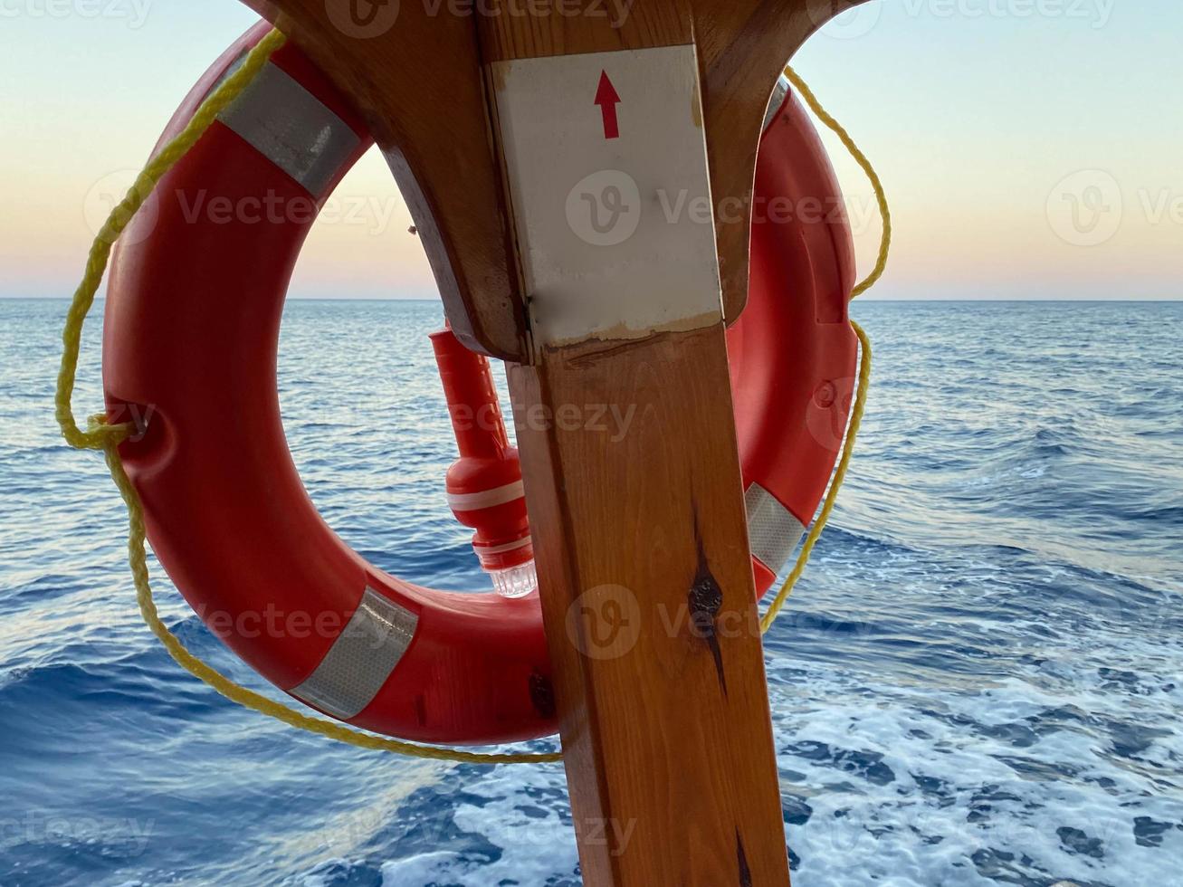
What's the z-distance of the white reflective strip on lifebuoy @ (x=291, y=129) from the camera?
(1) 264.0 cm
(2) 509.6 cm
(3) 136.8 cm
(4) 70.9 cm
3
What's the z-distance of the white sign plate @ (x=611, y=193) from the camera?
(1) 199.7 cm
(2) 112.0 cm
2
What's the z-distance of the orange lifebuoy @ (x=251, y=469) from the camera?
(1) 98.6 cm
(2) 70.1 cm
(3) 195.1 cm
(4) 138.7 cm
4
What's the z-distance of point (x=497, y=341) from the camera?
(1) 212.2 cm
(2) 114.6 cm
2
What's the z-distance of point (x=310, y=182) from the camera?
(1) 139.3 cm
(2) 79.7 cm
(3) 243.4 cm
1
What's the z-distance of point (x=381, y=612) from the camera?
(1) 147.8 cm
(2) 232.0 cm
1
